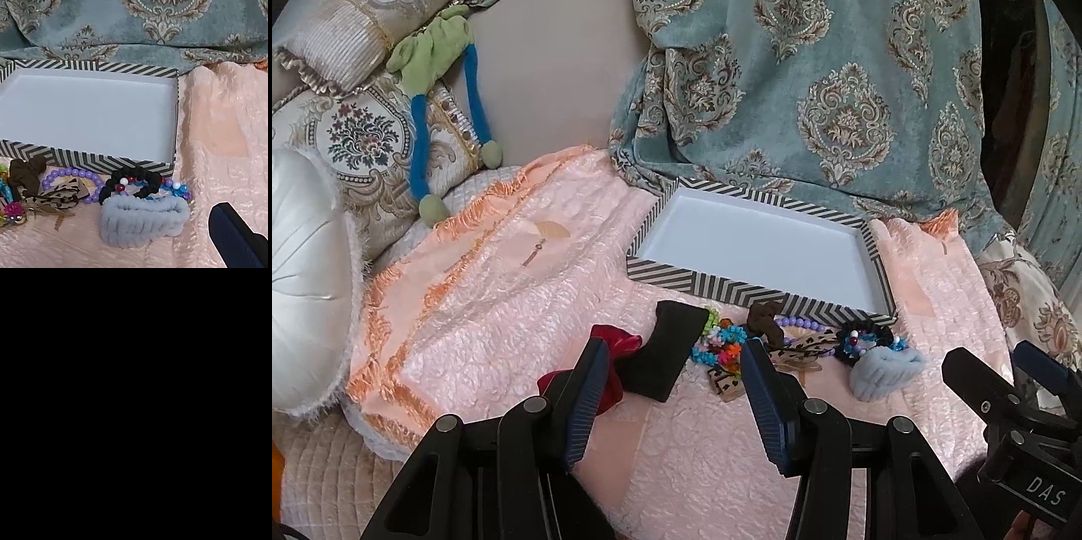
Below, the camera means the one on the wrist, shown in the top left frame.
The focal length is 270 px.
What's the depth of the brown scrunchie located at (28, 171) in this frame? -> 28.2 centimetres.
Tell me: the shallow striped tray located at (47, 153) or point (53, 258), which is nearer the camera? -> Point (53, 258).
Verify: the pale blue fuzzy scrunchie located at (144, 220) has smaller depth from the camera than the black beaded scrunchie located at (133, 183). Yes or no? -> Yes.
Compute the depth of point (131, 229) in camera coordinates. -> 23.4 centimetres.
depth of point (9, 99) -> 44.7 centimetres.
For my depth test, please say which of point (51, 165) and point (6, 52) is the farther object. -> Point (6, 52).
How far does point (142, 34) lie from the point of view of this shot? -> 54.4 centimetres.
